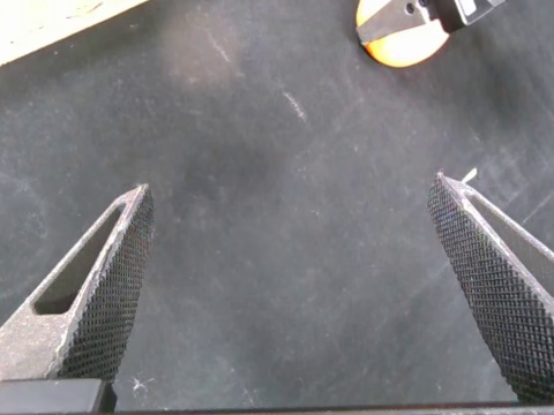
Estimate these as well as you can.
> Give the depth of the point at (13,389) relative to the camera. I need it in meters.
Around 0.060 meters.
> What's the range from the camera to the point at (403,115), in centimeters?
Around 31.0 centimeters.
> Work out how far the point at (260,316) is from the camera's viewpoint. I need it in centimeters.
Around 24.7 centimeters.
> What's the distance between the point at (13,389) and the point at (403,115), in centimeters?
Around 31.0 centimeters.
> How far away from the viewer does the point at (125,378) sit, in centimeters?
Around 21.7 centimeters.
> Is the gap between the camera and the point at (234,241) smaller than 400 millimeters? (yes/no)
Yes.
